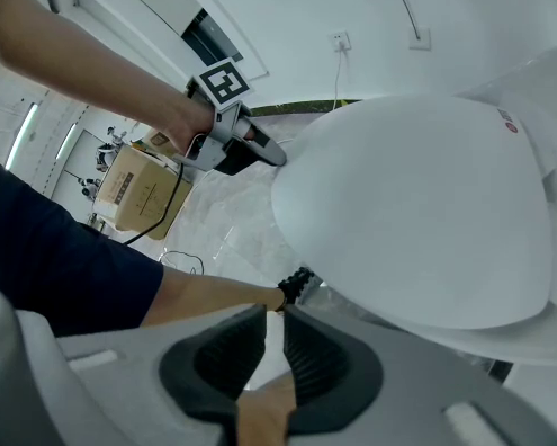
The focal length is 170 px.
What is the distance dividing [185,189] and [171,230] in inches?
15.41

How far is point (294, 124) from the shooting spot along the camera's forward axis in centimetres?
110.2

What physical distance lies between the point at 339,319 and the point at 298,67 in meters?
1.184

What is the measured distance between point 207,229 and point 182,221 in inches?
15.49

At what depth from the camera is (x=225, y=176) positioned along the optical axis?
125.4cm

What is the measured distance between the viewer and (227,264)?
0.924 meters

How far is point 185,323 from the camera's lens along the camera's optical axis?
0.071 m

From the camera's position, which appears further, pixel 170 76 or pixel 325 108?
pixel 170 76

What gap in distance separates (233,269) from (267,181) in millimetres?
546

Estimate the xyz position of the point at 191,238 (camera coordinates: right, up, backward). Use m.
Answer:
(-0.646, -0.116, -1.182)

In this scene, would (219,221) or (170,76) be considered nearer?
(219,221)

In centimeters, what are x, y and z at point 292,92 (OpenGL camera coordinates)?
(9.7, 88.3, -98.0)

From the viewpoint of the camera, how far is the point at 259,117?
4.481 feet

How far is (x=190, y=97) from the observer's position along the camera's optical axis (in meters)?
0.208

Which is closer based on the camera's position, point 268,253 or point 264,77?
point 268,253

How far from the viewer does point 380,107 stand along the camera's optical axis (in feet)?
0.811

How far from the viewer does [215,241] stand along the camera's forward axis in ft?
3.409
